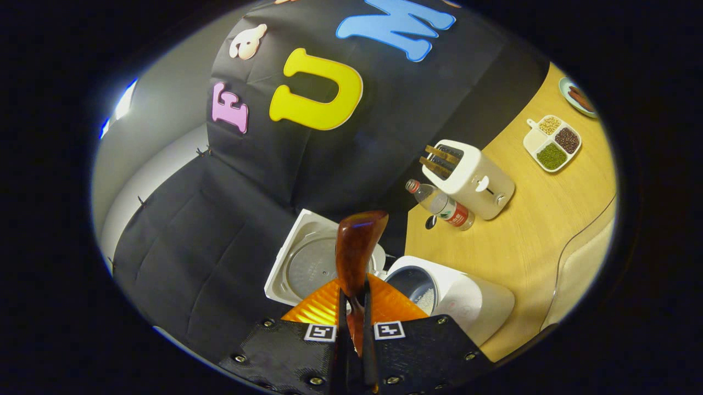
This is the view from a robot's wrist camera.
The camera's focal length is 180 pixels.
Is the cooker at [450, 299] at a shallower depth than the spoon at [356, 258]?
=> no
